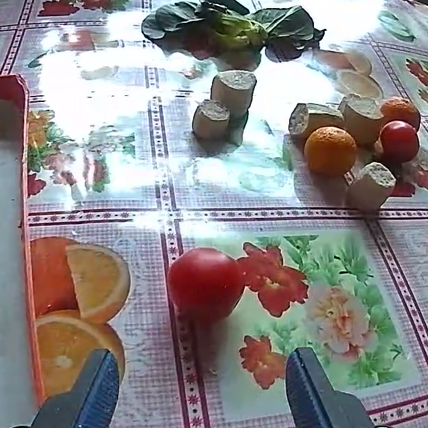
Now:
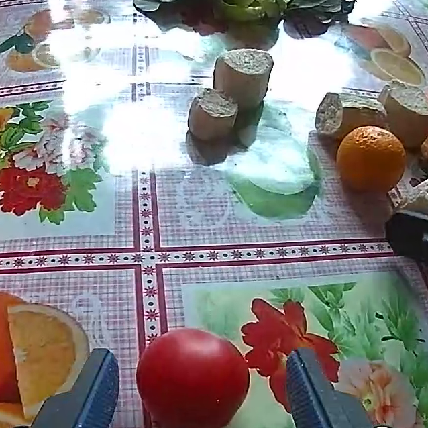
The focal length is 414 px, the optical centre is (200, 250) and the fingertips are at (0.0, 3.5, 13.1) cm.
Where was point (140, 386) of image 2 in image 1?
[167, 293]
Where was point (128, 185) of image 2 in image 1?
[150, 167]
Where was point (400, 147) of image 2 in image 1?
[351, 141]
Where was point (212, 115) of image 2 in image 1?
[211, 119]
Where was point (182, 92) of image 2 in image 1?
[186, 103]
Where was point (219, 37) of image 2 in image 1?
[213, 60]
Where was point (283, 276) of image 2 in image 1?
[265, 228]
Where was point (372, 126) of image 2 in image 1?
[331, 126]
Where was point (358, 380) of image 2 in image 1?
[322, 298]
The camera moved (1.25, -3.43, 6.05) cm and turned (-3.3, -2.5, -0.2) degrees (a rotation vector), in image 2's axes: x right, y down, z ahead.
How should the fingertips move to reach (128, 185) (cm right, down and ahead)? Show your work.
Match in image 1: (150, 167)
Lens distortion: small
Without the rotation = (150, 167) rotated by (3.3, 2.5, 0.2) degrees = (168, 142)
Shift in y = 142 − 185 = -43 px
Pixels from centre = 142 − 250 = -108 px
Depth = (focal length × move down − pixels from centre × move ahead) ÷ shift = (414 × (-3.43) − (-108) × 6.05) ÷ (-43) = (-1420.02 − (-653.4)) ÷ (-43) = -766.62 ÷ (-43) = 17.8 cm
Right of the camera = (x − centre x) × depth ÷ focal length = (128 − 200) × 17.8 ÷ 414 = -3.1 cm
Down from the camera = (y − centre y) × depth ÷ focal length = (185 − 250) × 17.8 ÷ 414 = -2.8 cm
From the fingertips = (right, down, depth) − fingertips = (-3.1, -2.8, 17.8) − (0.0, 3.5, 13.1) = (-3.1, -6.3, 4.7) cm
Between the fingers? no
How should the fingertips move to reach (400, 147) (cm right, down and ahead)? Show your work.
Match in image 1: (351, 141)
Lens distortion: large, but it mostly cancels out here
Without the rotation = (351, 141) rotated by (3.3, 2.5, 0.2) degrees = (375, 114)
Shift in y = 114 − 147 = -33 px
Pixels from centre = 114 − 250 = -136 px
Depth = (focal length × move down − pixels from centre × move ahead) ÷ shift = (414 × (-3.43) − (-136) × 6.05) ÷ (-33) = (-1420.02 − (-822.8)) ÷ (-33) = -597.22 ÷ (-33) = 18.1 cm
Right of the camera ≈ 9.8 cm
Down from the camera ≈ -5.1 cm
From the fingertips = (right, down, depth) − fingertips = (9.8, -5.1, 18.1) − (0.0, 3.5, 13.1) = (9.8, -8.6, 5.0) cm
Between the fingers? no
